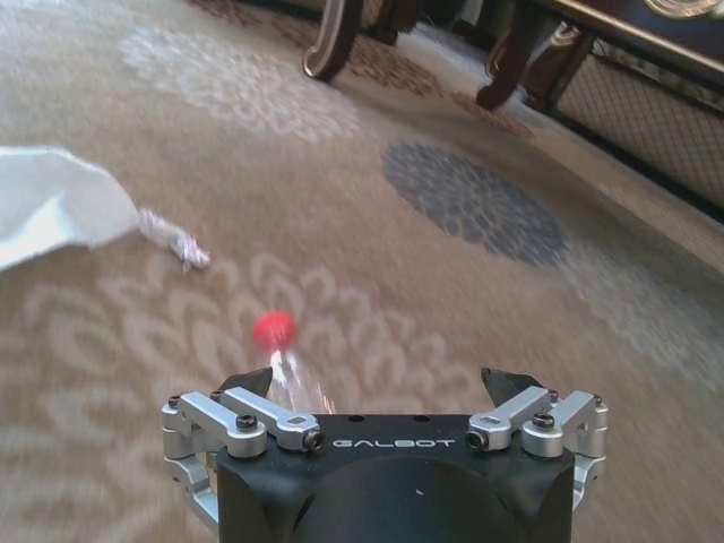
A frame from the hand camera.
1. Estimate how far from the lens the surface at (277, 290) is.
The camera is 0.425 meters from the surface at (277, 290).
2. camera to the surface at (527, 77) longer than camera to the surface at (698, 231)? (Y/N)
Y
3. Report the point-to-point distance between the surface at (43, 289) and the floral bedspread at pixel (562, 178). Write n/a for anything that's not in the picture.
n/a
